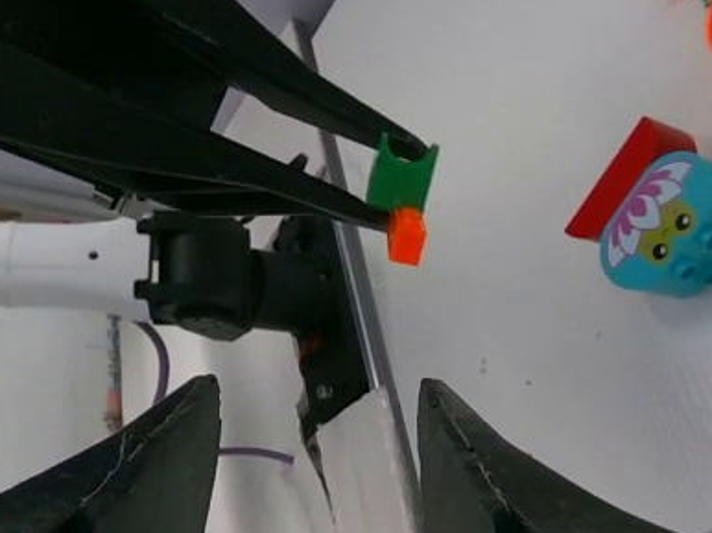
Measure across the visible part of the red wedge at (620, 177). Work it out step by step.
Actual size ≈ 6.3 cm
Opposite edges: (566, 227), (675, 128)
Size in pixels = √((675 − 566)² + (227 − 128)²) = 147 px
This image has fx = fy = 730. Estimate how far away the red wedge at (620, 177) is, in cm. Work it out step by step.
Depth = focal length × actual size / size in pixels = 730 × 6.3 / 147 = 31.3 cm
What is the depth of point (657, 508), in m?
0.32
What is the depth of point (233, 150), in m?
0.19
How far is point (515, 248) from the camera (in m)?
0.42
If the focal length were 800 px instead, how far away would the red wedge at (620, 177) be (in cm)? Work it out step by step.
Depth = focal length × actual size / size in pixels = 800 × 6.3 / 147 = 34.3 cm
